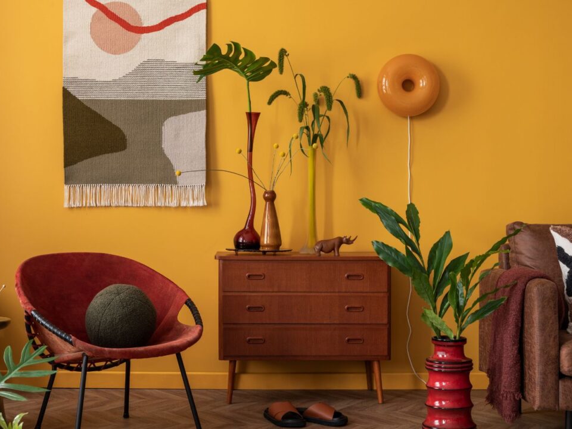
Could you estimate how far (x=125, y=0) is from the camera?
3.59 meters

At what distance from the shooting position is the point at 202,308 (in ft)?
12.0

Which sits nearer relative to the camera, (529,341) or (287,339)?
(529,341)

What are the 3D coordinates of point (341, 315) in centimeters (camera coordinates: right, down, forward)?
(26, 48, 327)

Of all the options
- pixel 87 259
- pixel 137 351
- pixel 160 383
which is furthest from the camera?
pixel 160 383

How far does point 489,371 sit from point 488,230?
94 cm

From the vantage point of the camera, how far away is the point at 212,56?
10.5 ft

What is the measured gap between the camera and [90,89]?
358 centimetres

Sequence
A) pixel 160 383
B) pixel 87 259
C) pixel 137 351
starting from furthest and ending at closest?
1. pixel 160 383
2. pixel 87 259
3. pixel 137 351

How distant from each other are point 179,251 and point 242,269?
0.54 m

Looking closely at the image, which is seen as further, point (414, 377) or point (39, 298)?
point (414, 377)

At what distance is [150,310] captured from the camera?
2.63 m

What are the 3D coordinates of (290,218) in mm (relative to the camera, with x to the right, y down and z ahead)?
(23, 24, 3654)

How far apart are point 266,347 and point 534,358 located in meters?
1.20

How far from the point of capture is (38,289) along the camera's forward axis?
279cm

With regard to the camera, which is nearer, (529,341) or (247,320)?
(529,341)

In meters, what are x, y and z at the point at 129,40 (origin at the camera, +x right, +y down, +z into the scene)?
(-0.82, -0.92, 3.59)

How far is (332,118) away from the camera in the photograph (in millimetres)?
3663

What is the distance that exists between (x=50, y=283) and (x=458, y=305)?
1.68m

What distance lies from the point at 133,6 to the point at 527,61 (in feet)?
6.85

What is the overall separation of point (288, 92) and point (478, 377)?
179 cm

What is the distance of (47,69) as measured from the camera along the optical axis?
3599 mm

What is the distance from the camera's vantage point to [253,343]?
3.25 meters
